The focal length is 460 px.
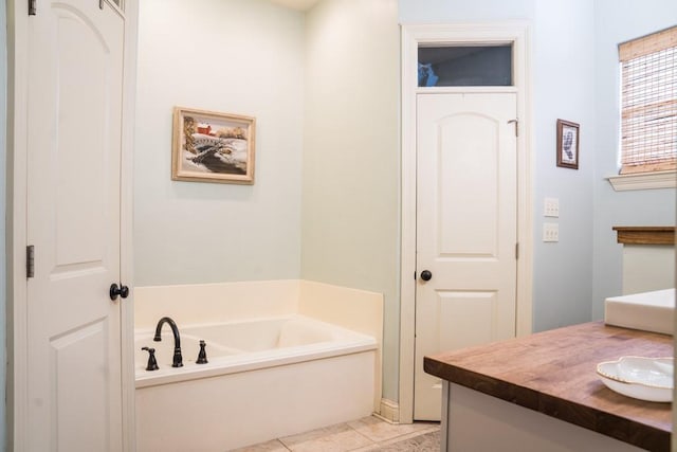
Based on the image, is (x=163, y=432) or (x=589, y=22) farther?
(x=589, y=22)

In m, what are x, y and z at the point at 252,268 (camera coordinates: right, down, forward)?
(-0.66, 0.32, 3.49)

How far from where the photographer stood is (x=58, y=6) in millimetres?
1422

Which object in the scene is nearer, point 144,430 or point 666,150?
point 144,430

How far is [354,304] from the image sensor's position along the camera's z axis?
306cm

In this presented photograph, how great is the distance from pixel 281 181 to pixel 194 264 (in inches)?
36.3

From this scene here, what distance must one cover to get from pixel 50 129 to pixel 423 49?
2.19 metres

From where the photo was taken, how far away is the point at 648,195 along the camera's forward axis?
3023 millimetres

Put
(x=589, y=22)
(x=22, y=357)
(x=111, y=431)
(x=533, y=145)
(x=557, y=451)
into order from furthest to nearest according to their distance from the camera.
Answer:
(x=589, y=22) → (x=533, y=145) → (x=111, y=431) → (x=22, y=357) → (x=557, y=451)

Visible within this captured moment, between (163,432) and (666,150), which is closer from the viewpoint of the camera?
(163,432)

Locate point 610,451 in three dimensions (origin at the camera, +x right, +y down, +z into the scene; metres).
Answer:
(0.42, 0.35, 0.71)

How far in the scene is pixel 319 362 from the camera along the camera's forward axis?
8.75 ft

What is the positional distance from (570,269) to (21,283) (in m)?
3.00

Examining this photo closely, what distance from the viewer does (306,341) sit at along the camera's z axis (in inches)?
126

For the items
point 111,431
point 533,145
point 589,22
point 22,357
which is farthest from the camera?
point 589,22

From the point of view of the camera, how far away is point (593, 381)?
841 millimetres

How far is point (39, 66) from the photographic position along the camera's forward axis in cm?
132

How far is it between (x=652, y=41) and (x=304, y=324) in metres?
3.04

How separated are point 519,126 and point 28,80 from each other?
2.44 meters

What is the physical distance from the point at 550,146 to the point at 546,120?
0.17 metres

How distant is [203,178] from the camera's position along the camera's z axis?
3.24 m

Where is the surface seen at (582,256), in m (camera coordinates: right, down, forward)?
(1.67, 0.21, 3.14)

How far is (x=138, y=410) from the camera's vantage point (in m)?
2.15
